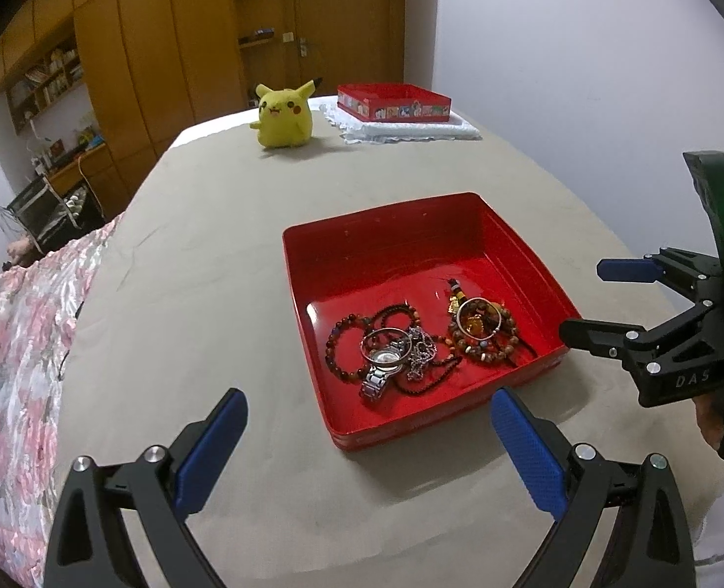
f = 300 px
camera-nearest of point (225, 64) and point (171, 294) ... Point (171, 294).
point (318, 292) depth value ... 34.8 centimetres.
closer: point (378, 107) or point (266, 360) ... Point (266, 360).
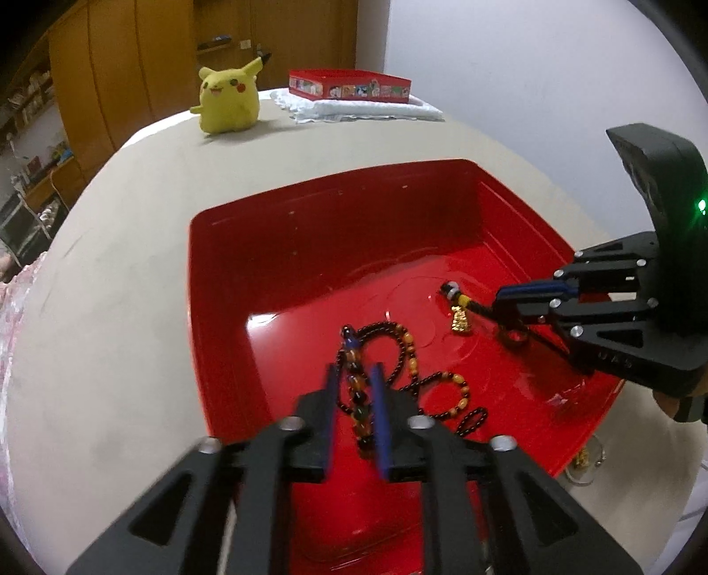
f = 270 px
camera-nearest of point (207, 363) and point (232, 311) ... Point (207, 363).
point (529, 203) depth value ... 32.1 centimetres.
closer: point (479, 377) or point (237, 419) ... Point (237, 419).
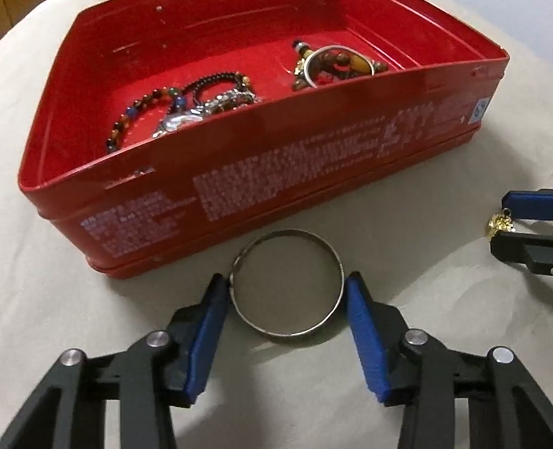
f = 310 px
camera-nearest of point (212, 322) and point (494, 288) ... Point (212, 322).
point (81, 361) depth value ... 6.5 centimetres.
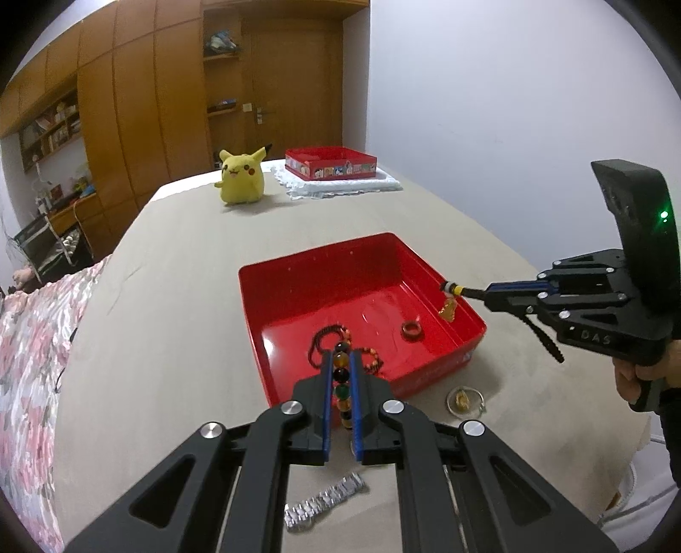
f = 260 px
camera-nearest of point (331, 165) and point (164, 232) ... Point (164, 232).
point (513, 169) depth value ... 89.5 centimetres.
